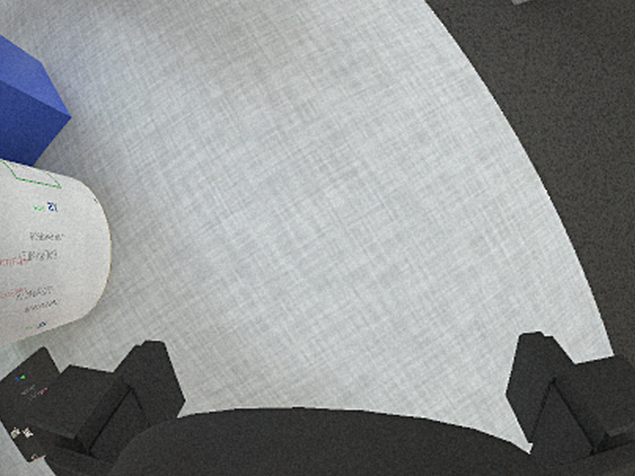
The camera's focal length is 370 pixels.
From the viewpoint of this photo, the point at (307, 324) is 0.162 meters away.
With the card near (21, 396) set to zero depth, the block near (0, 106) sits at -0.048 meters.
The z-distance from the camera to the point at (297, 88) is 0.162 meters.
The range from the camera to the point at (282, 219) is 0.162 meters.
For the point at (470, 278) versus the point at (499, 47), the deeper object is the point at (499, 47).
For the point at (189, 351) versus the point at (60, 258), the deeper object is the point at (189, 351).
